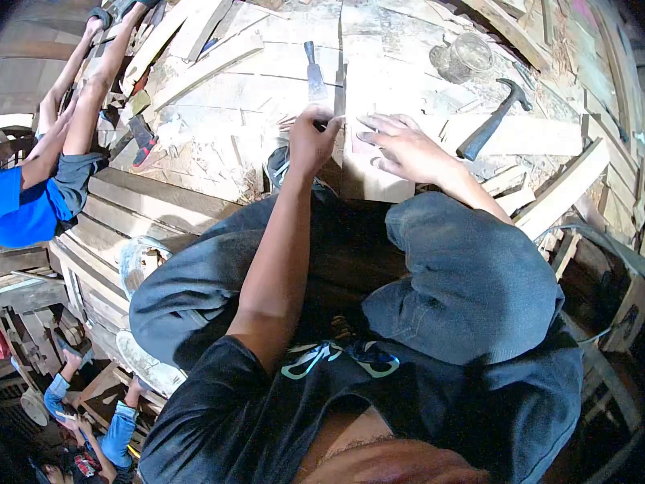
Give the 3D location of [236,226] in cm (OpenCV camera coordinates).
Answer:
(-15.1, -2.6, 41.8)

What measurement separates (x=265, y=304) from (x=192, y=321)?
10.2cm

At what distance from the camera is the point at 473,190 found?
31.4cm

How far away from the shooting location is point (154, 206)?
56.1 cm

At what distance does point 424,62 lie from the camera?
0.476 m

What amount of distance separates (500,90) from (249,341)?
2.707 feet

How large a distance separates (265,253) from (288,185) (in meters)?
0.105

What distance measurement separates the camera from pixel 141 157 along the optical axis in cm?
62.1

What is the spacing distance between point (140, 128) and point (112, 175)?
0.689 feet

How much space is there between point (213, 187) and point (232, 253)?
1.244 ft

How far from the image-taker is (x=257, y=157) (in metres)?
0.612

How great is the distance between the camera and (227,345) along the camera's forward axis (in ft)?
0.821

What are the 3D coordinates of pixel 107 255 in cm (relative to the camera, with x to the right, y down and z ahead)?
(-81.1, 5.5, 67.0)

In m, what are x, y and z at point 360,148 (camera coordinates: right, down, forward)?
(0.070, -0.168, 0.421)

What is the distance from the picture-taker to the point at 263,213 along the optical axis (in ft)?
1.372

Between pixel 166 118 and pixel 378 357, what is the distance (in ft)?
2.700

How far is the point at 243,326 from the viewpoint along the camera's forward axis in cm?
28.8

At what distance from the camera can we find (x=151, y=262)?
18.28 inches
